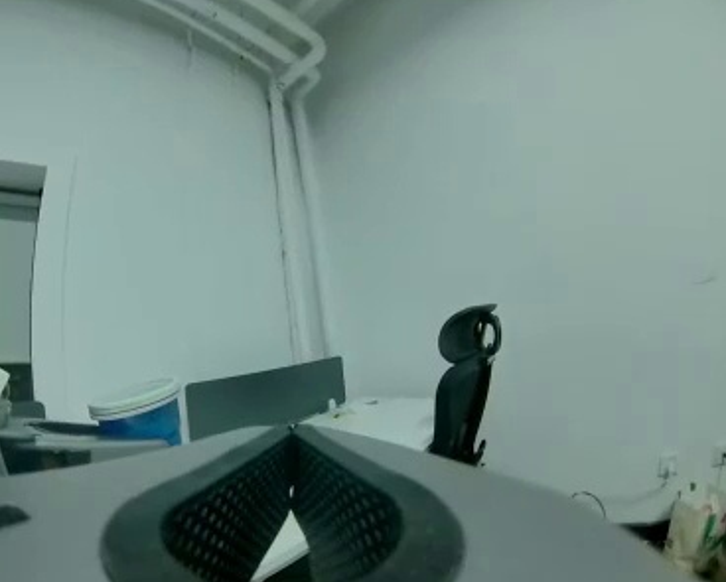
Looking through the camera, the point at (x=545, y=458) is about 117.0 cm away.
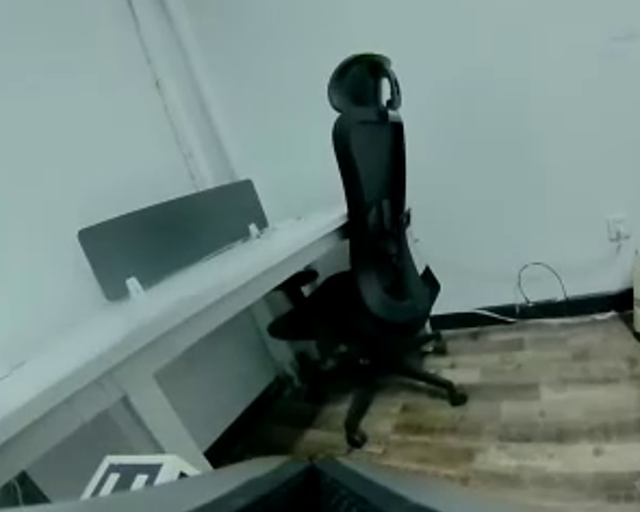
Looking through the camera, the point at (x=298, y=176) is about 155.3 cm away.
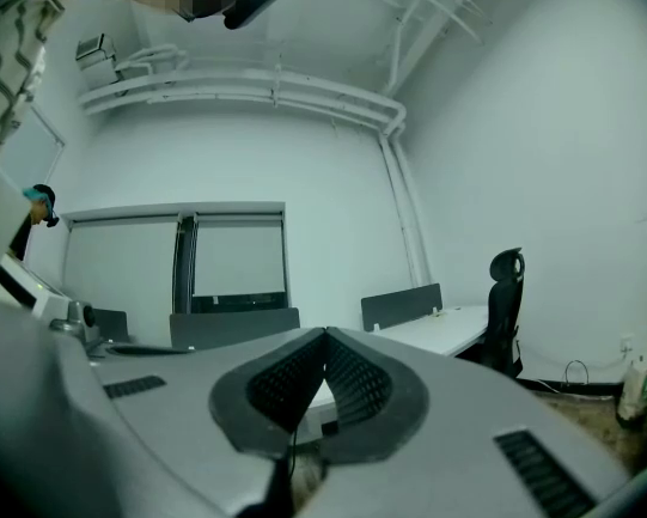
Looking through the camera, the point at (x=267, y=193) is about 129.8 cm away.
